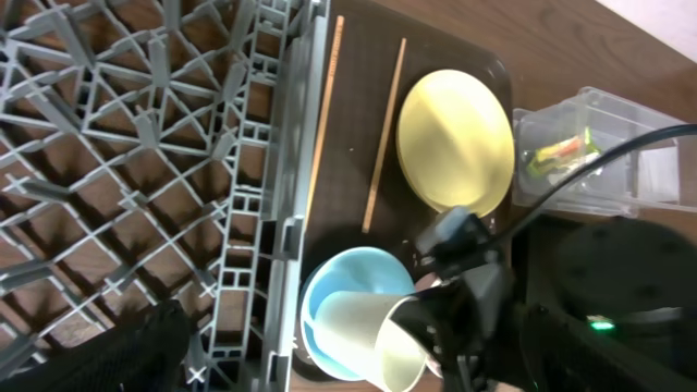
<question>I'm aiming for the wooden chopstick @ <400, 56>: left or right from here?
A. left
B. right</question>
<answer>B. right</answer>
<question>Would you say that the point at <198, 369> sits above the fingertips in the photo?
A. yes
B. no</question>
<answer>B. no</answer>
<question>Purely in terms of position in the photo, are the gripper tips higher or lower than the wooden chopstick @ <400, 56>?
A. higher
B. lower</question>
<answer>B. lower</answer>
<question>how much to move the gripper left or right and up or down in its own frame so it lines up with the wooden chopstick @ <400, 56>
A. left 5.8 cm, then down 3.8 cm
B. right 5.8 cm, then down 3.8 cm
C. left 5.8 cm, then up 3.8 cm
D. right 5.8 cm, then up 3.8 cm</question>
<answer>D. right 5.8 cm, then up 3.8 cm</answer>
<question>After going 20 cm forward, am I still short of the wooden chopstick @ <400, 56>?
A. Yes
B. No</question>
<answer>A. Yes</answer>
